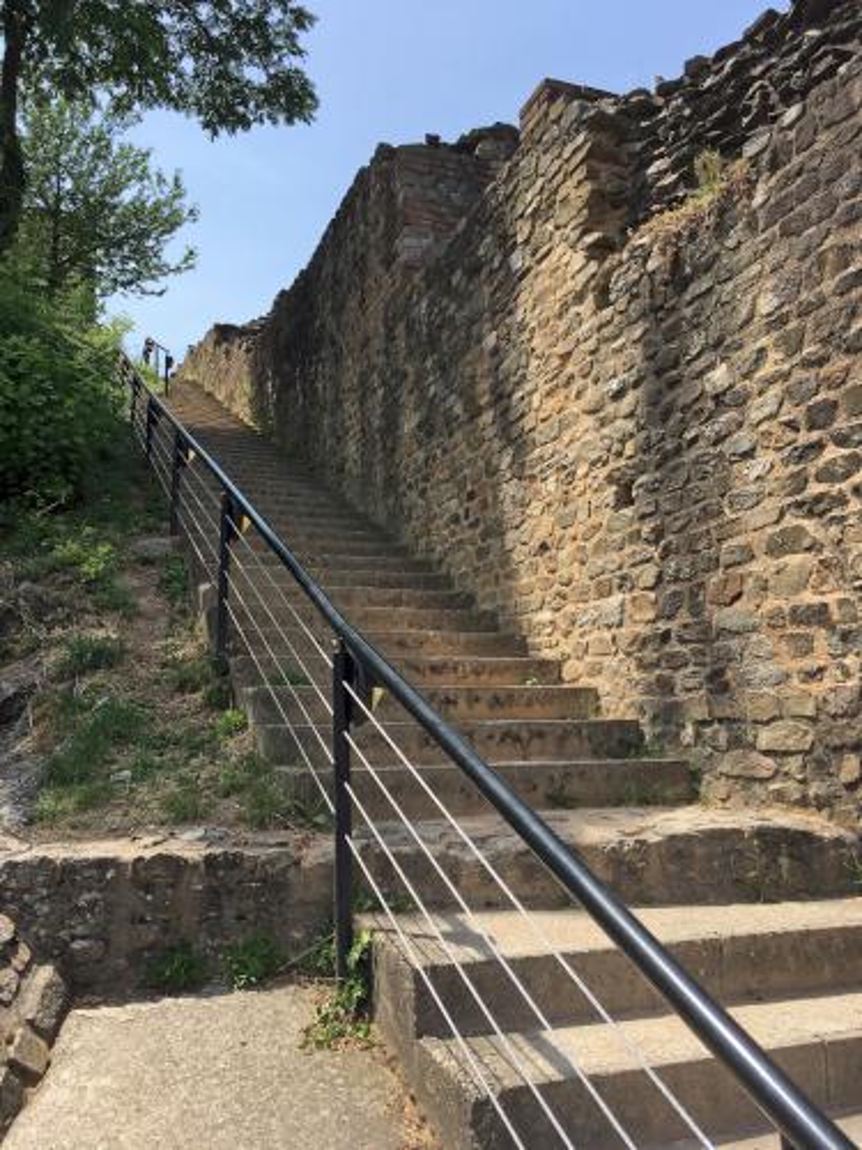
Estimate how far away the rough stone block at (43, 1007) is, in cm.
281.4
